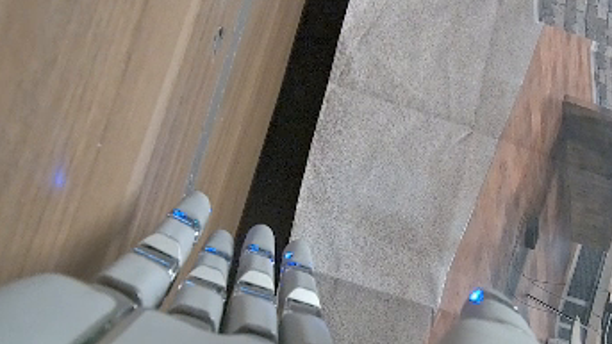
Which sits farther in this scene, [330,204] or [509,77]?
[509,77]

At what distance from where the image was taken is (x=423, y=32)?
546mm

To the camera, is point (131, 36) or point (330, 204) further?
point (330, 204)

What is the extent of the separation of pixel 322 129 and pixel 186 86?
293 mm

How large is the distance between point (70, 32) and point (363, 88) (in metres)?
0.423

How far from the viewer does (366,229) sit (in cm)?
48.1

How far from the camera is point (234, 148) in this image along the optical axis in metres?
0.377

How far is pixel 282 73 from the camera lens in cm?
53.9

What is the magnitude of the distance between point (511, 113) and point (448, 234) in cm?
17.5

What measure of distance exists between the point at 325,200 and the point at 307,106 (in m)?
0.121

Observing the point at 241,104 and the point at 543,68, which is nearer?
the point at 241,104

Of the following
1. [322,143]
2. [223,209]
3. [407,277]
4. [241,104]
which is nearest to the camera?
[241,104]

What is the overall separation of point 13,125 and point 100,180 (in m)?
0.052

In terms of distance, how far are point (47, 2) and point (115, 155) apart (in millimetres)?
64

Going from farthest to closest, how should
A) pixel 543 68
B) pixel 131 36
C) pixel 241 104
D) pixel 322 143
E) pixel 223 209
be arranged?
pixel 543 68 → pixel 322 143 → pixel 223 209 → pixel 241 104 → pixel 131 36

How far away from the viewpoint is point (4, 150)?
0.374 ft

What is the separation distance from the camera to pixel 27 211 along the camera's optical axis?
0.417 feet

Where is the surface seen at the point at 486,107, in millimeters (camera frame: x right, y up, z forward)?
(239, 76, 526)

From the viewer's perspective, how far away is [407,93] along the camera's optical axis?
526 millimetres

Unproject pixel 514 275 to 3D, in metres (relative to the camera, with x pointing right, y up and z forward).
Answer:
(0.267, -0.122, 0.476)

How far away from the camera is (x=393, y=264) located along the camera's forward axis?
0.472 m

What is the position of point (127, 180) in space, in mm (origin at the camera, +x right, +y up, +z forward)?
(-80, -5, 186)

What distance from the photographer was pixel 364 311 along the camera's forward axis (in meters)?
0.456
